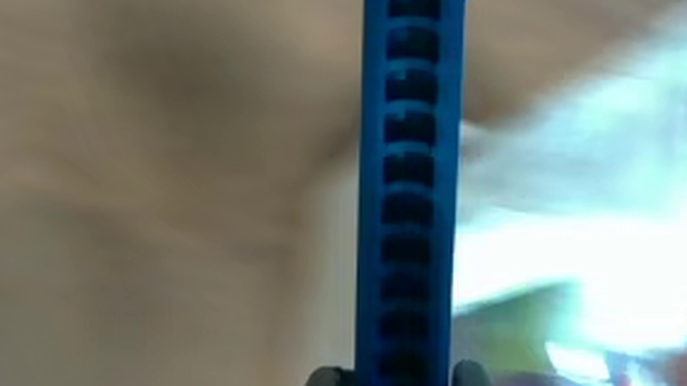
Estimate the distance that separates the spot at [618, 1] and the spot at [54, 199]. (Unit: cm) ~36.5 centimeters
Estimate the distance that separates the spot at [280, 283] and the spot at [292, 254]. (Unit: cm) ~1.4 centimeters
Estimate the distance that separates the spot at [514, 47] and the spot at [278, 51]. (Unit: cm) ~14.6 centimeters
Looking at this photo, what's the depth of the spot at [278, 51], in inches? ~15.1 inches
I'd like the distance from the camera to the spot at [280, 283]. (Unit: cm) ~34.8 centimeters
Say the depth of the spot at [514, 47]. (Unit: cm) ~44.7 centimeters
